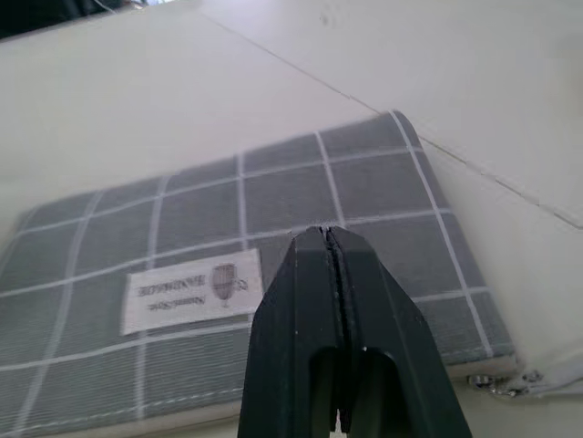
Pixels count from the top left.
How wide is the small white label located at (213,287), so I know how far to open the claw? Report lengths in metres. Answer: 0.02 meters
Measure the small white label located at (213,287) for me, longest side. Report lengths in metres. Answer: 0.05 meters
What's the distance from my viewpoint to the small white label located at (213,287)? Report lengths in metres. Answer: 0.13 meters
